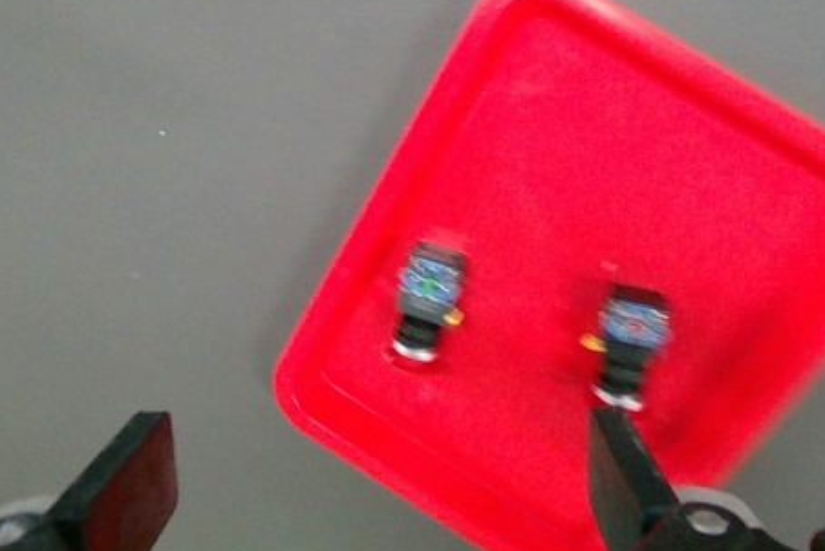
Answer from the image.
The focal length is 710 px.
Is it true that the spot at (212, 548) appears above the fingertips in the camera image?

no

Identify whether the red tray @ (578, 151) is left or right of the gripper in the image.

right

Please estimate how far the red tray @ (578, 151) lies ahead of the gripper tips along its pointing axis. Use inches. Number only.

10.1

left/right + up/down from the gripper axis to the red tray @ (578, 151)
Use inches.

right 3.8, then up 2.4

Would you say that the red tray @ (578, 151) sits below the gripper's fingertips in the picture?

no

